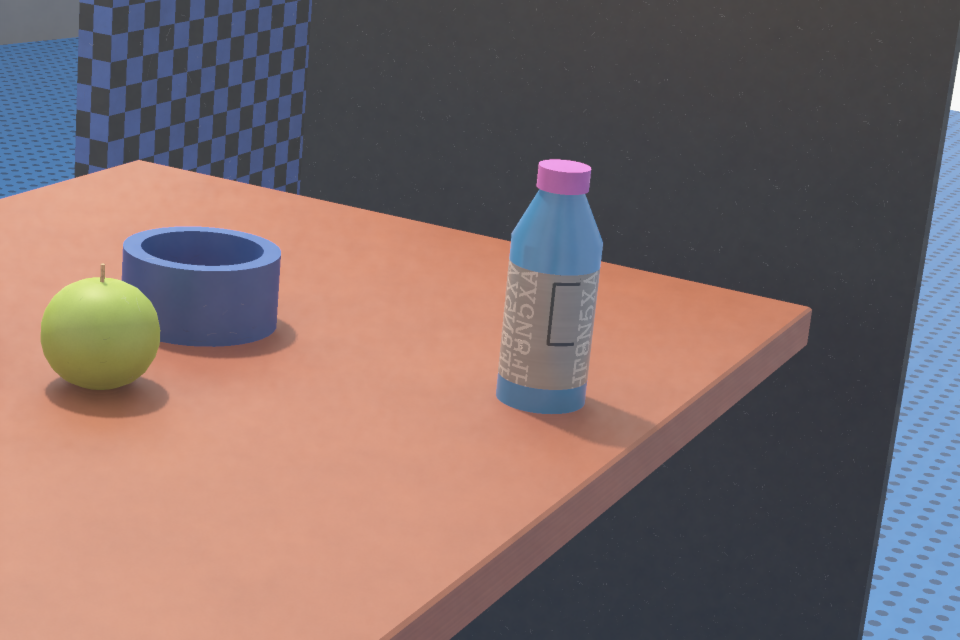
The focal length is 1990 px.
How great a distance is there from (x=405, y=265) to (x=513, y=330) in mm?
281

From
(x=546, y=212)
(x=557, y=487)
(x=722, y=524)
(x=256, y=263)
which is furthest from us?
(x=722, y=524)

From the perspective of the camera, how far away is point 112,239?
1.406 metres

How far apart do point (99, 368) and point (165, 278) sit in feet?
0.382

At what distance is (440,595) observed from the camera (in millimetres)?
910

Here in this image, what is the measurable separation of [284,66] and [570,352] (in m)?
1.911

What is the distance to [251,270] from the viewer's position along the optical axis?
1204mm

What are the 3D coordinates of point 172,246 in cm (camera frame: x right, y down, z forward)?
(-19.6, -4.7, 126.7)

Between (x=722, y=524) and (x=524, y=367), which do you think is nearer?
(x=524, y=367)

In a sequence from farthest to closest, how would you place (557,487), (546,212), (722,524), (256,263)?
1. (722,524)
2. (256,263)
3. (546,212)
4. (557,487)

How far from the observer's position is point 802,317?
4.547 feet

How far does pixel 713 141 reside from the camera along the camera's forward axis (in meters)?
1.708

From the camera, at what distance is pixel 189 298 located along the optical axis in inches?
47.04

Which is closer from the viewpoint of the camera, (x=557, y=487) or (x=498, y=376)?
(x=557, y=487)

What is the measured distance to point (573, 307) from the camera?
3.710 feet

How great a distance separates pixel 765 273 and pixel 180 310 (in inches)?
26.45

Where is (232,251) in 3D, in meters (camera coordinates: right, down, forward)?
(-0.158, -0.044, 1.273)

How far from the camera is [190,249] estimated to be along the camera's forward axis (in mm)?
1274

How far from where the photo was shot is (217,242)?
1.274 m

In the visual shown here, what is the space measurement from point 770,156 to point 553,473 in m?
0.696

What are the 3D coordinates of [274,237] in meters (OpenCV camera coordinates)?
(-0.150, -0.060, 1.448)

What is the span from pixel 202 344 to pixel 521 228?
0.216m

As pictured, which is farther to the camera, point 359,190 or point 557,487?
point 359,190
